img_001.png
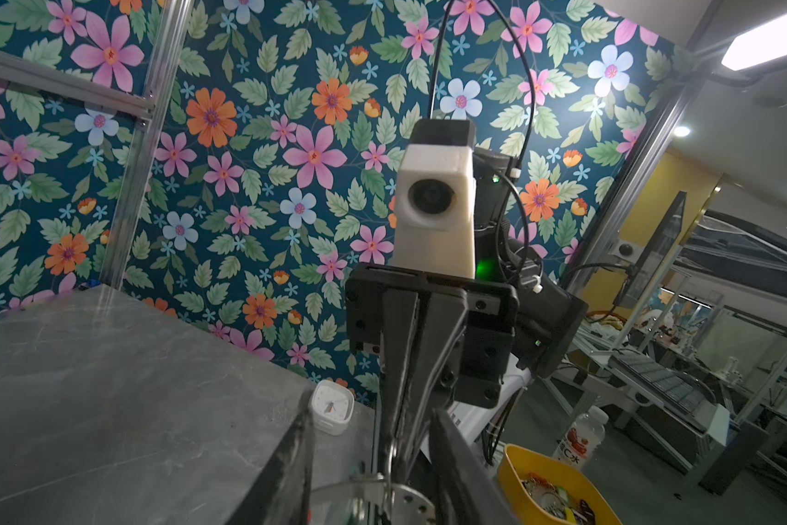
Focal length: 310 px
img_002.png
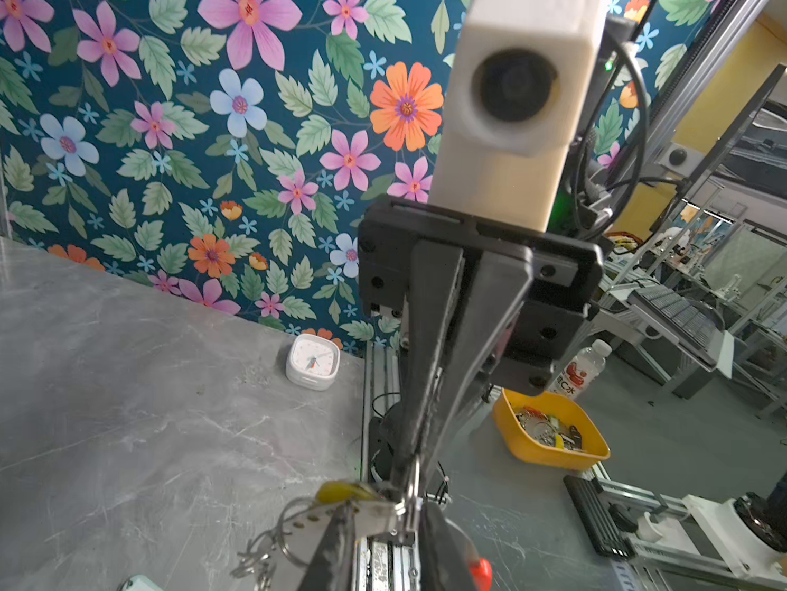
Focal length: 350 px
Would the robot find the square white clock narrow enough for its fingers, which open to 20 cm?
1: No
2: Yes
2
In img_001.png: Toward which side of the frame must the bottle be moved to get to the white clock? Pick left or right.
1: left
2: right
1
